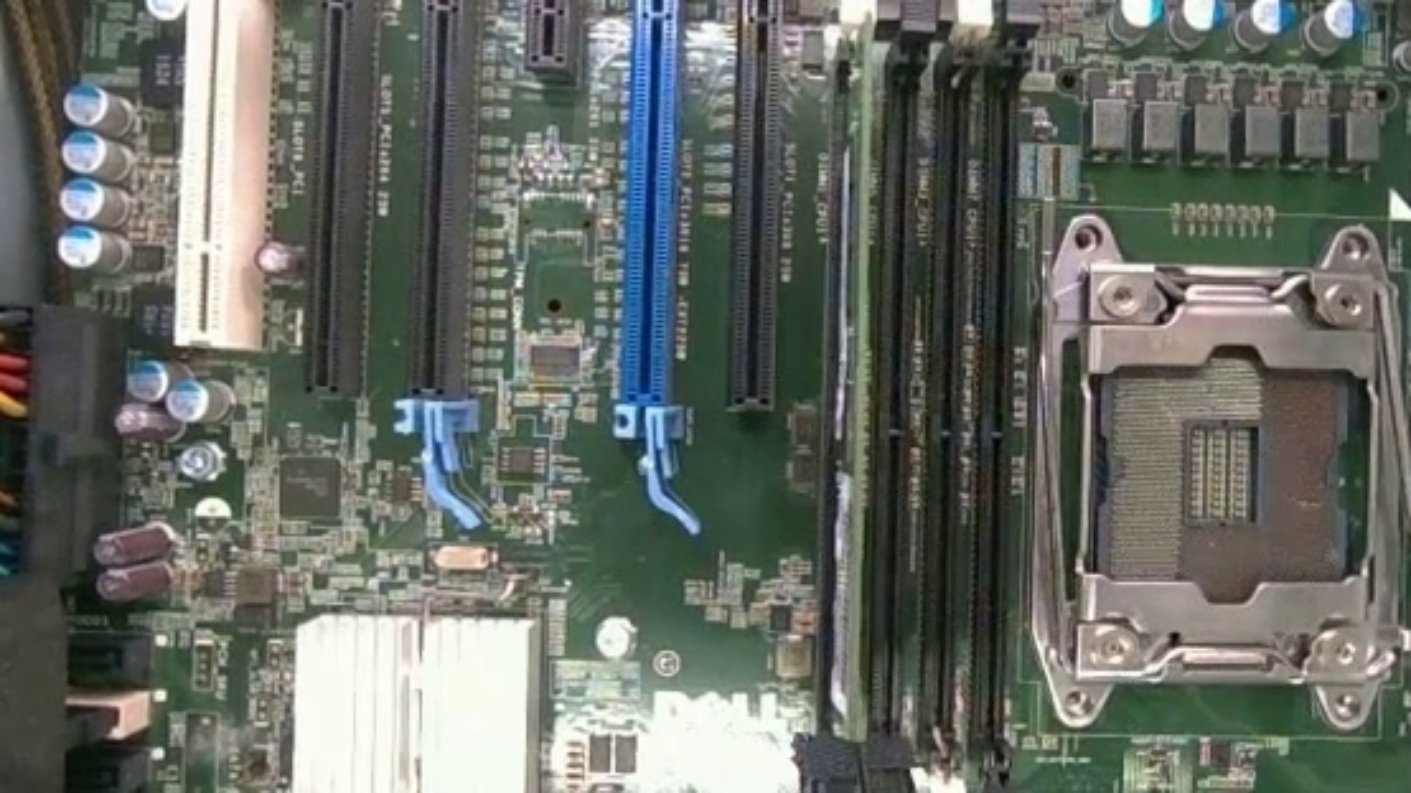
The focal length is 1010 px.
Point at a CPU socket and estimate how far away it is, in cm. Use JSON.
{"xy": [1229, 524], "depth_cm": 20.2}
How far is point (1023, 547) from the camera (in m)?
0.202
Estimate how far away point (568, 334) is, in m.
0.201
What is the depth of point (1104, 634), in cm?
19.9
